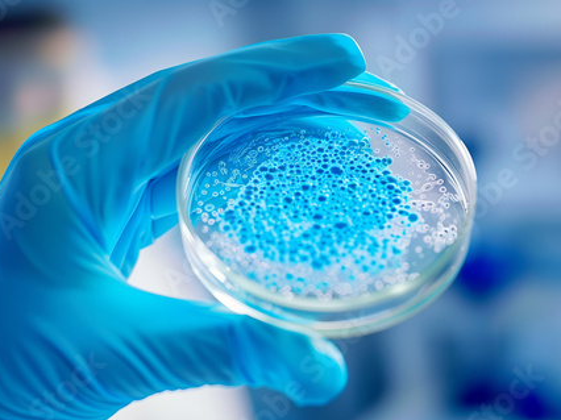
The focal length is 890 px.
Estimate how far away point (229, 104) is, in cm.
28.1
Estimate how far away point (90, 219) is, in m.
0.281
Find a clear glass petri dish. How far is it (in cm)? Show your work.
Position in the image: (328, 210)
Endpoints: (181, 225), (473, 196)
Apparent span = sqrt((473 - 181)^2 + (225 - 196)^2) = 293 px
True span ≈ 8.9 cm
Distance from the camera = focal length * true span / apparent span = 890 * 8.9 / 293 = 27.0 cm
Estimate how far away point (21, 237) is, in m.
0.276
